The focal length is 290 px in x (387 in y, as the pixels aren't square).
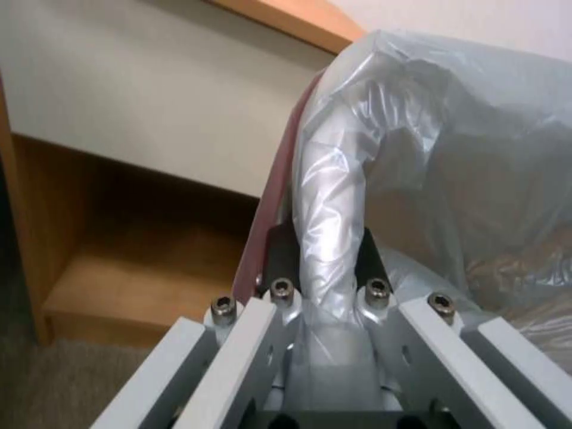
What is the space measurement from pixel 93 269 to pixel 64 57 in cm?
30.0

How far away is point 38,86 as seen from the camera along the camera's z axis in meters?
0.263

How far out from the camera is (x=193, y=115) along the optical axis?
0.955ft

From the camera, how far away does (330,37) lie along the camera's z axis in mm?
255

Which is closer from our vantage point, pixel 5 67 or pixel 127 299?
pixel 5 67

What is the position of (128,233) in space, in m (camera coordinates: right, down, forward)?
(-0.294, 0.027, 0.535)

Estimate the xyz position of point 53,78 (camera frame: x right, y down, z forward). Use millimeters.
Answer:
(-214, -92, 262)

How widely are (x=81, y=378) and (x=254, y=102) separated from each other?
16.26 inches

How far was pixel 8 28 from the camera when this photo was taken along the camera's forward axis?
0.242 metres

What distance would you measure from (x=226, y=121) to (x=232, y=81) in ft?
0.104

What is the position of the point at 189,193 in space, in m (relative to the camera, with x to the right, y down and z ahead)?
(-0.222, -0.034, 0.659)

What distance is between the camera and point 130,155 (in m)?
0.302

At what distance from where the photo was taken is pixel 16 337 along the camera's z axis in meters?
0.437

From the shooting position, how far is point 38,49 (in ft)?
0.820

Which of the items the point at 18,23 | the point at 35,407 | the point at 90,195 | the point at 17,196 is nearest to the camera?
the point at 18,23

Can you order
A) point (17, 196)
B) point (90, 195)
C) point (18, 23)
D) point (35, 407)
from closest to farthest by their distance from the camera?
point (18, 23) < point (17, 196) < point (35, 407) < point (90, 195)

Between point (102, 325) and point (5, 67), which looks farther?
point (102, 325)

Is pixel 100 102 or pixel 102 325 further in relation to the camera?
pixel 102 325

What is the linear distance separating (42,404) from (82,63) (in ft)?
1.207

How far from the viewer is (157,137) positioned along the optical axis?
29.7 centimetres

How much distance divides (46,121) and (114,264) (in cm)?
25.3

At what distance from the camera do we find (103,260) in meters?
0.484

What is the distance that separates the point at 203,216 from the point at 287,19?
17.45 inches
